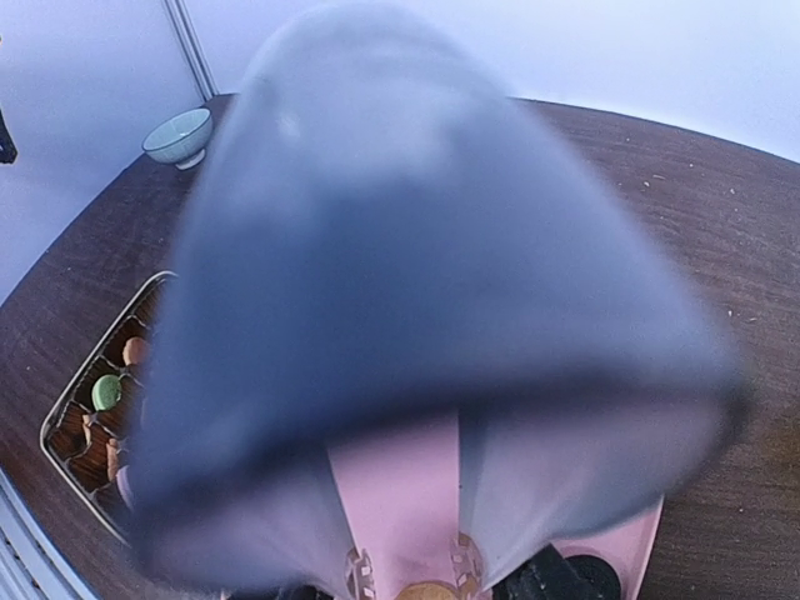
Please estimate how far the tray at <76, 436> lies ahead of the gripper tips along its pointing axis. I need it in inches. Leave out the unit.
4.8
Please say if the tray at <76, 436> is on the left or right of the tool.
left
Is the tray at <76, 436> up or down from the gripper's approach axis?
down
